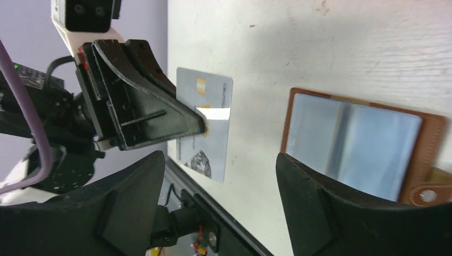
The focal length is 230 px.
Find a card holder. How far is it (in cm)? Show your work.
Position in the image: (368, 142)
Opposite edges: (284, 131), (432, 161)
Span in pixels = sqrt((432 - 284)^2 + (161 - 131)^2) = 151 px
Physical span: about 15.7 cm
Depth = focal length * physical span / span in pixels = 230 * 15.7 / 151 = 23.9 cm
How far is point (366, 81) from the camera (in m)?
0.225
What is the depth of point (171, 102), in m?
0.185
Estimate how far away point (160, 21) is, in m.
0.705
